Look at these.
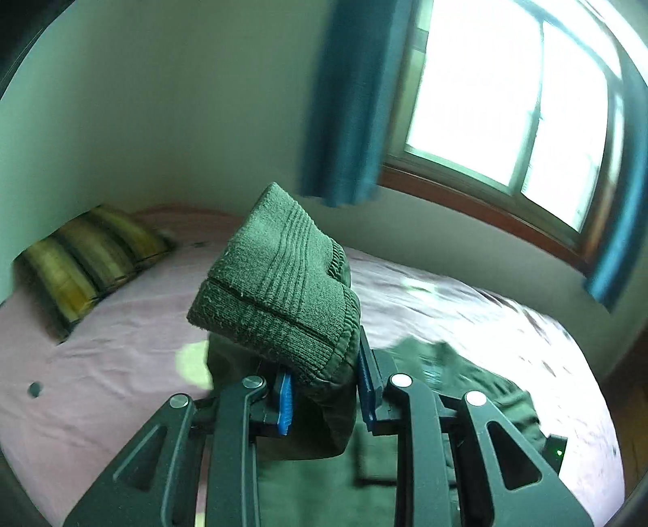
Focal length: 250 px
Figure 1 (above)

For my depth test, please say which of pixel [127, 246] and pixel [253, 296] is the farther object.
pixel [127, 246]

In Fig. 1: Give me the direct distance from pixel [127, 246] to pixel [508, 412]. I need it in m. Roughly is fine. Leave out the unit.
0.90

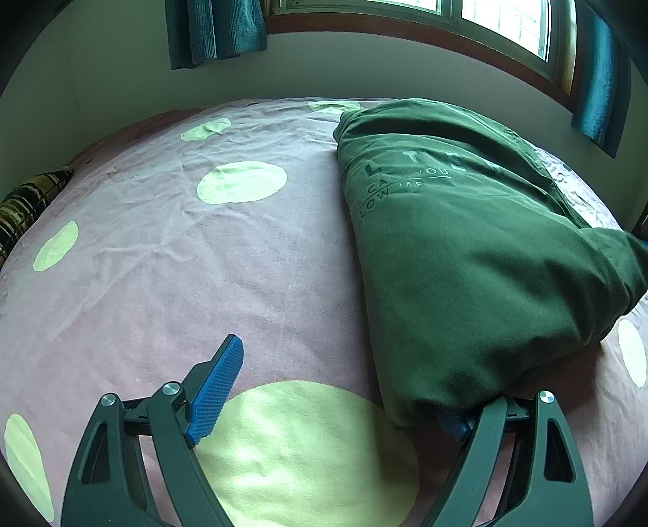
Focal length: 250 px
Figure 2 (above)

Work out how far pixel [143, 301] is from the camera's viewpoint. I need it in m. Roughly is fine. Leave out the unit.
0.15

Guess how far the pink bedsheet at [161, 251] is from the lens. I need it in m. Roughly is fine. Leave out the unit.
0.18

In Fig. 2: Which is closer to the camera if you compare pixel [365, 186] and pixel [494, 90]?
pixel [365, 186]

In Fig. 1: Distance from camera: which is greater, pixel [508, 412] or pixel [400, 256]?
pixel [400, 256]

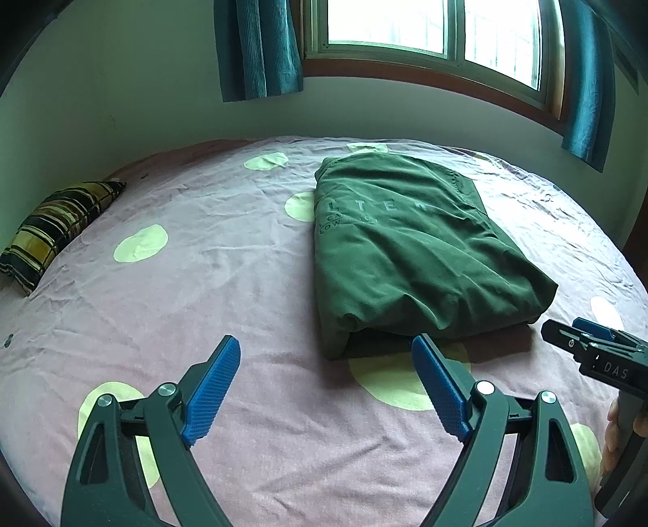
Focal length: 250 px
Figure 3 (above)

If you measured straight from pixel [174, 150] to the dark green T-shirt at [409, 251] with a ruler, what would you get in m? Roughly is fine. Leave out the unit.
0.82

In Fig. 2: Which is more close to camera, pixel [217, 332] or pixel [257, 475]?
pixel [257, 475]

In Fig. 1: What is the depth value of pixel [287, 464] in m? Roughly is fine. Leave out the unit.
0.24

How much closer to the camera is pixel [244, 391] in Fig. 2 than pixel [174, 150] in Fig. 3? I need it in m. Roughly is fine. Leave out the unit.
0.52

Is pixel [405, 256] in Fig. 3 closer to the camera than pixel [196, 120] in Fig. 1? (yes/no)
Yes.

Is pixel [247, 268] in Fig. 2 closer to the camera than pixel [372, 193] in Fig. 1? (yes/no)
Yes.

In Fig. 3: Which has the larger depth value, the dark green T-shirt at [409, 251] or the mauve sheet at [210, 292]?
mauve sheet

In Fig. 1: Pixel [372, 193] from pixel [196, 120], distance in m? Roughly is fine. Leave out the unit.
0.79

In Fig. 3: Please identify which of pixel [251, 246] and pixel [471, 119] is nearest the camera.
pixel [251, 246]

